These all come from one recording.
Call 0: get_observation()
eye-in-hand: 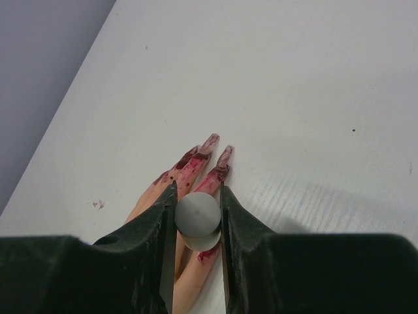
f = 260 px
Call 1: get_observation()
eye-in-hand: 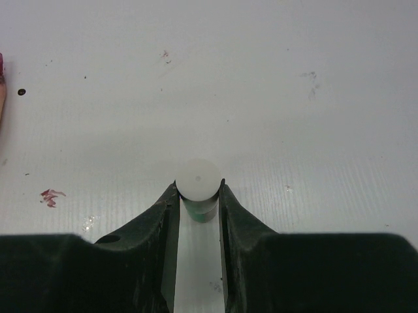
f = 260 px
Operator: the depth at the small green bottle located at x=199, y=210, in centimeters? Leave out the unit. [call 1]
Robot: 14.7
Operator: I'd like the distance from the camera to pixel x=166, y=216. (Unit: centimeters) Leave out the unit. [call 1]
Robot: 9.9
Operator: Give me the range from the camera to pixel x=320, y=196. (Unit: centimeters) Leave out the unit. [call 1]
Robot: 19.4
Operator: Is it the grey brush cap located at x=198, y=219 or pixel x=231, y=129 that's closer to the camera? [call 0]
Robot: grey brush cap located at x=198, y=219
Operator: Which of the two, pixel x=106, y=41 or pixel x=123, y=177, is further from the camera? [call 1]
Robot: pixel x=106, y=41
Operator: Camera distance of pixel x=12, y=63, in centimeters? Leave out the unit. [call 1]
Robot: 23.3
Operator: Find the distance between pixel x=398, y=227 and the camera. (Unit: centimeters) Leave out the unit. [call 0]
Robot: 13.8
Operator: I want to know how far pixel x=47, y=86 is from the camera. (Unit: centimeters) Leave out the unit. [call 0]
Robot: 55.7
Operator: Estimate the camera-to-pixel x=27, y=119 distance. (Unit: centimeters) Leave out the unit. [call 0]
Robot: 55.1
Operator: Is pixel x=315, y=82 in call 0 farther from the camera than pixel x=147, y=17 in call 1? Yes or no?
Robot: no
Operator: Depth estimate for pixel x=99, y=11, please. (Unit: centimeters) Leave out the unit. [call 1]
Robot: 25.4
